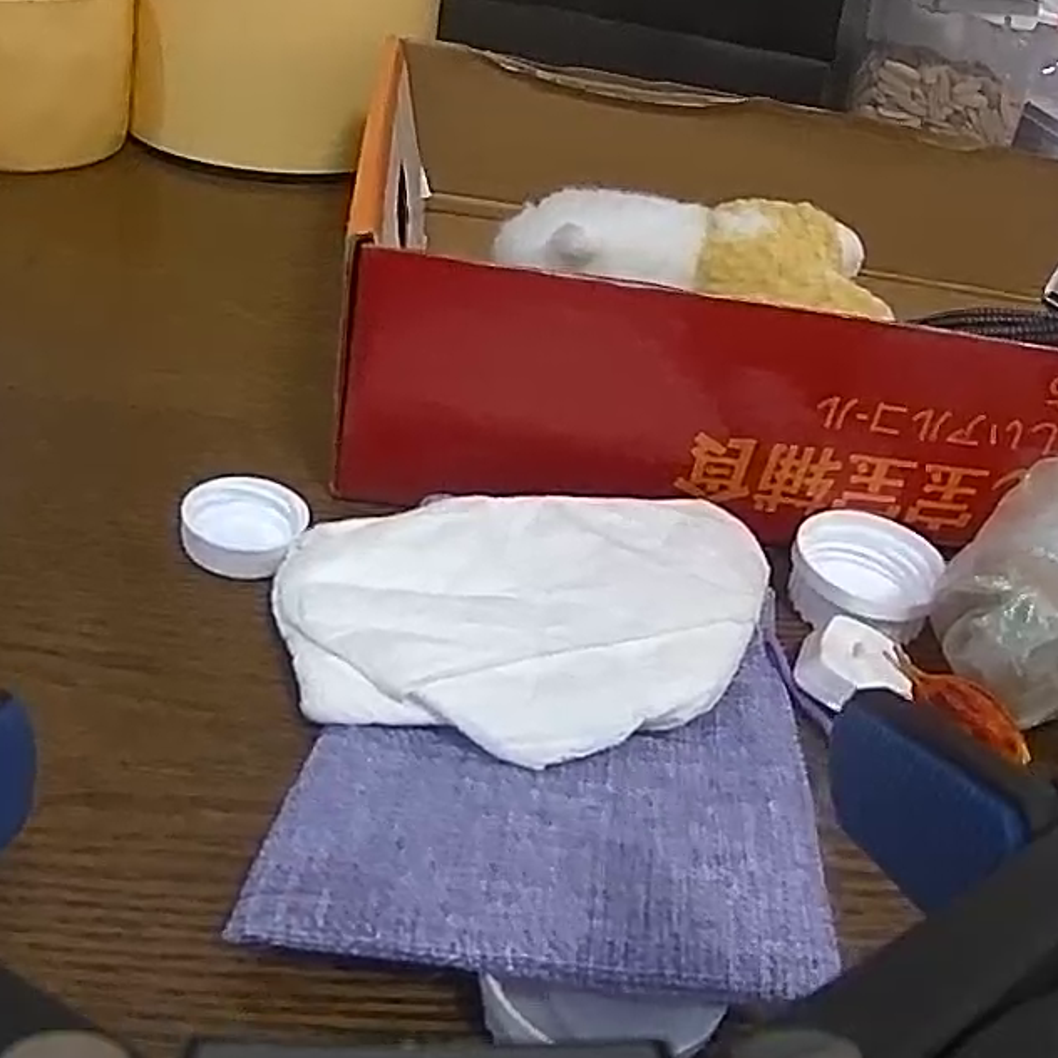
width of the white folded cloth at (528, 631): 4.0 in
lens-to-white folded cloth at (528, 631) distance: 10.0 in
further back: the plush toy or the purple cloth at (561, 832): the plush toy
